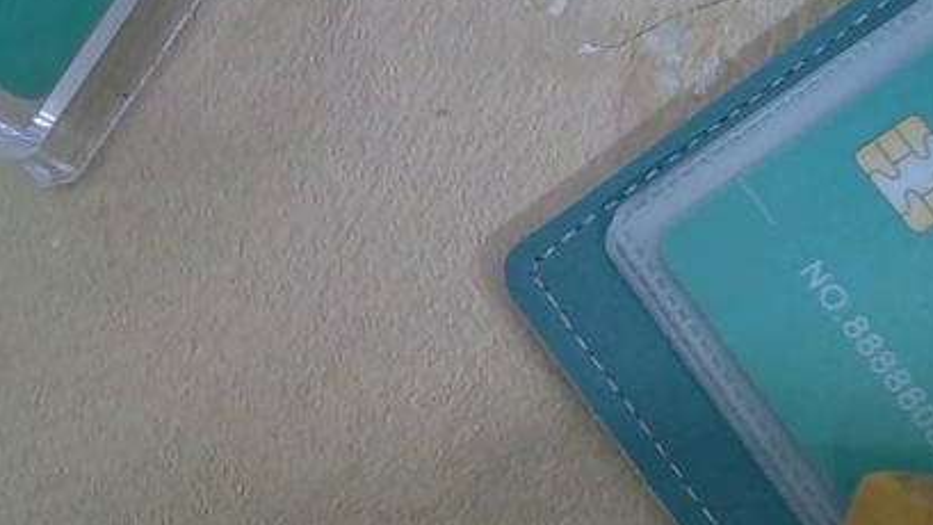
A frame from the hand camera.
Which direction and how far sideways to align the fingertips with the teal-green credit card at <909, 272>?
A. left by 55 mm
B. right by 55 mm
B
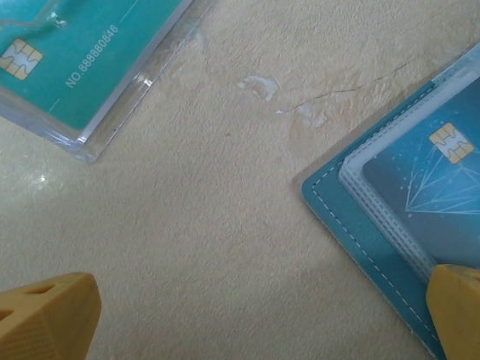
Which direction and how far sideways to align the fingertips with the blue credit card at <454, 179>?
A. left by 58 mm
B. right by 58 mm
B
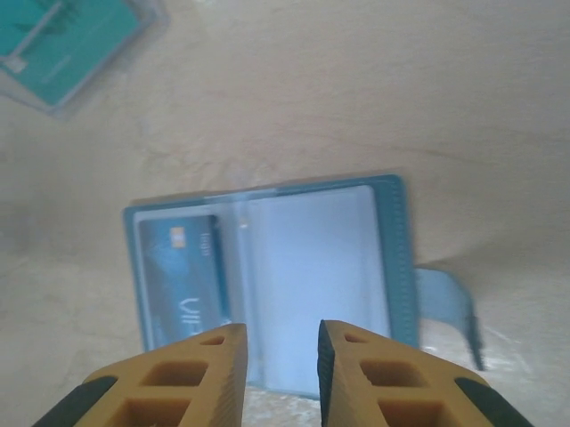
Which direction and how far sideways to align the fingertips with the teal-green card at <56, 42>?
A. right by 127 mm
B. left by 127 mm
B
